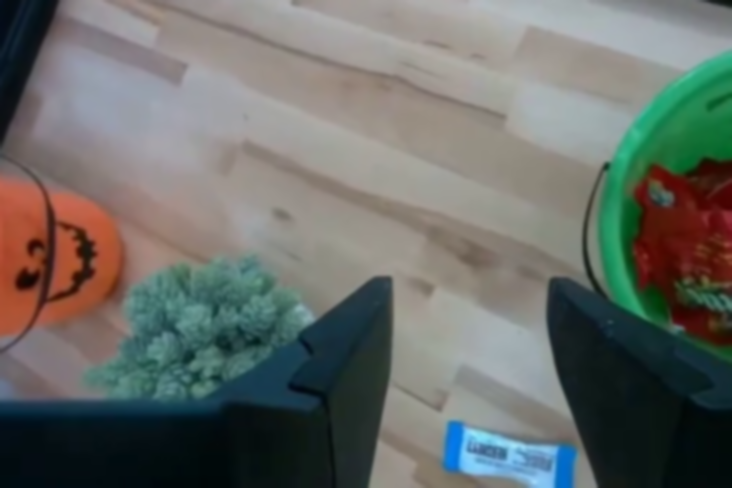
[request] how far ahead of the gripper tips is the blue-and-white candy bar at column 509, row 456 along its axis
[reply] 15.8 centimeters.
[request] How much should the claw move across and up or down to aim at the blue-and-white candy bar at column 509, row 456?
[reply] Right by 4.1 centimeters; down by 21.6 centimeters.
